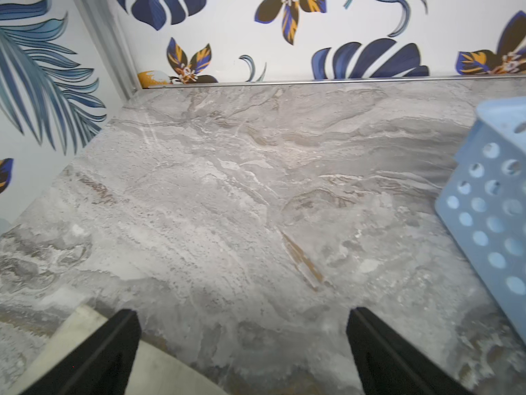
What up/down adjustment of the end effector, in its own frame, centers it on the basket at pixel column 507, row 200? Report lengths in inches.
Up by 1.0 inches.
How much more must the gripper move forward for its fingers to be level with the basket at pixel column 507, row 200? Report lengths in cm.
5.5 centimeters.
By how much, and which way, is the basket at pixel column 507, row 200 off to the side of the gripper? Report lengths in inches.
Right by 6.0 inches.
